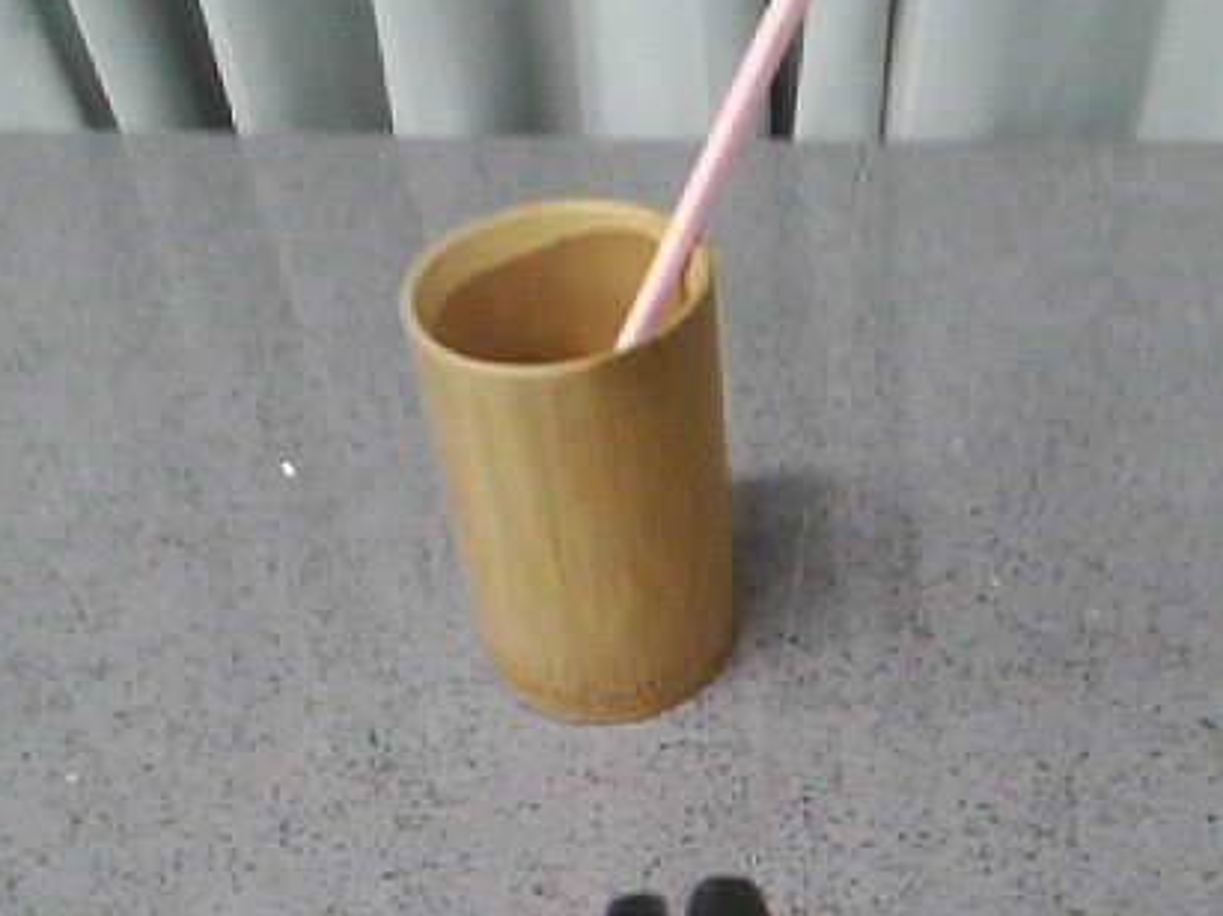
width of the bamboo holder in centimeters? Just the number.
7.4

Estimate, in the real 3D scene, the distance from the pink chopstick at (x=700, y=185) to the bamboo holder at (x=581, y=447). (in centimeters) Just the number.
7.5

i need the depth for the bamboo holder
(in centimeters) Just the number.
35.3

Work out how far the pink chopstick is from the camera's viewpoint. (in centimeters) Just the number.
36.9

